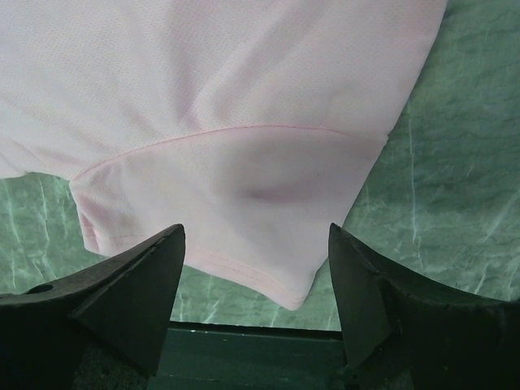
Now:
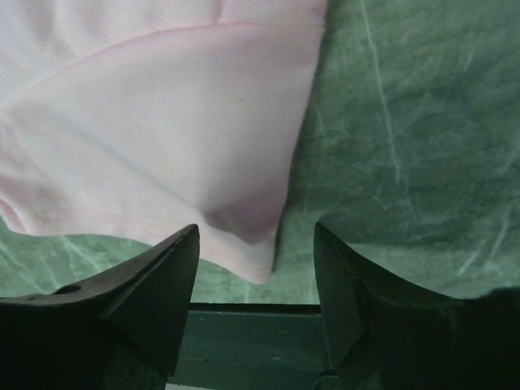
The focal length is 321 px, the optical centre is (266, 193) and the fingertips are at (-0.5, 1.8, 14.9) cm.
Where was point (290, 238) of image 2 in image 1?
[324, 274]
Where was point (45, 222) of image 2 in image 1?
[118, 245]
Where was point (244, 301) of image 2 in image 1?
[270, 324]
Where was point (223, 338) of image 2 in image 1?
[239, 359]
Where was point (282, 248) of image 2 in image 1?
[316, 282]
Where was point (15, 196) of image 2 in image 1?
[104, 221]
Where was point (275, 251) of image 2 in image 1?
[312, 284]
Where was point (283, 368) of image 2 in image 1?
[289, 389]
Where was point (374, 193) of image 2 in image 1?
[396, 247]
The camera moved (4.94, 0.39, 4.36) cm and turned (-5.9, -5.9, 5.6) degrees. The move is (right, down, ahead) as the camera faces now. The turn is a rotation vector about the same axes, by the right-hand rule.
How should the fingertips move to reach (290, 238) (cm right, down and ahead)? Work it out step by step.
Match in image 1: (324, 274)
Lens distortion: small
Corrected for the turn = (324, 274) rotated by (5.9, 5.9, -5.6) degrees = (364, 234)
Disparity in x = 364 - 290 = 74 px
Pixels from centre = 364 - 266 = 98 px
Depth = (focal length · move right - pixels from centre · move ahead) / disparity = (321 · 4.94 - 98 · 4.36) / 74 = (1585.74 - 427.28) / 74 = 1158.46 / 74 = 15.7 cm
Right of the camera = (x - centre x) · depth / focal length = (290 - 266) · 15.7 / 321 = 1.2 cm
Down from the camera = (y - centre y) · depth / focal length = (238 - 193) · 15.7 / 321 = 2.2 cm
Offset = (right, down, depth) - fingertips = (1.2, 2.2, 15.7) - (-0.5, 1.8, 14.9) = (1.7, 0.4, 0.8) cm
Would closing now pinch that exact spot? yes
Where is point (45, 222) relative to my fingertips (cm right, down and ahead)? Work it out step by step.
Match in image 1: (118, 245)
Lens distortion: small
Corrected for the turn = (118, 245) rotated by (5.9, 5.9, -5.6) degrees = (162, 222)
Disparity in x = 162 - 45 = 117 px
Pixels from centre = 162 - 266 = -104 px
Depth = (focal length · move right - pixels from centre · move ahead) / disparity = (321 · 4.94 - (-104) · 4.36) / 117 = (1585.74 - (-453.44)) / 117 = 2039.18 / 117 = 17.4 cm
Right of the camera = (x - centre x) · depth / focal length = (45 - 266) · 17.4 / 321 = -12.0 cm
Down from the camera = (y - centre y) · depth / focal length = (222 - 193) · 17.4 / 321 = 1.6 cm
Offset = (right, down, depth) - fingertips = (-12.0, 1.6, 17.4) - (-0.5, 1.8, 14.9) = (-11.5, -0.2, 2.5) cm
Would closing now pinch that exact spot? no
